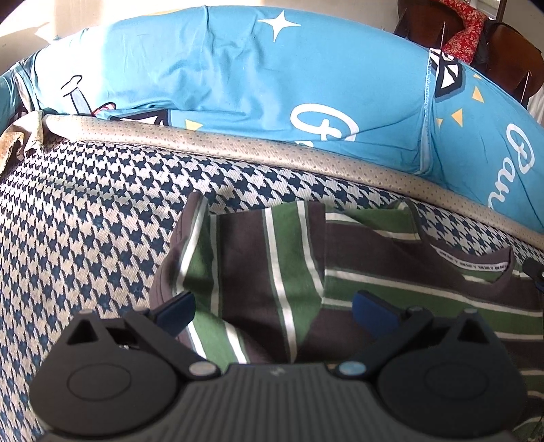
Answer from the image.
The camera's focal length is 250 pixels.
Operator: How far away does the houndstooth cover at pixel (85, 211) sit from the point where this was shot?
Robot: Judging by eye, the houndstooth cover at pixel (85, 211) is 20.3 cm from the camera.
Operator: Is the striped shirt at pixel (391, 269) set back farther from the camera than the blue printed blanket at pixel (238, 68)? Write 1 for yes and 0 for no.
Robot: 0
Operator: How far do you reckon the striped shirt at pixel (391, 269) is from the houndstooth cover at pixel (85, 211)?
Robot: A string stretched from the striped shirt at pixel (391, 269) to the houndstooth cover at pixel (85, 211) would measure 29.7 cm.
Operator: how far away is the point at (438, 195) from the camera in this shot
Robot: In camera coordinates, the point at (438, 195) has a depth of 26.3 cm.
